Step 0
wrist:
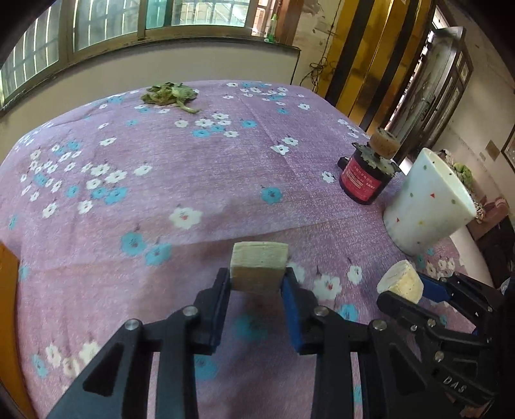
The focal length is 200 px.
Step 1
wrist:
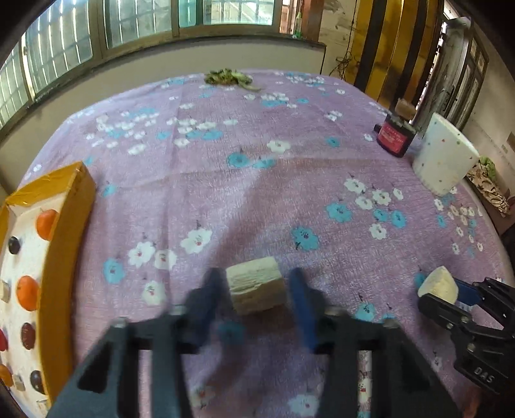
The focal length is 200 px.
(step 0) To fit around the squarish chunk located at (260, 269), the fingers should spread 1.3 inches.
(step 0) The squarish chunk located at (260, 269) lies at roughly 4.3 inches from the camera.
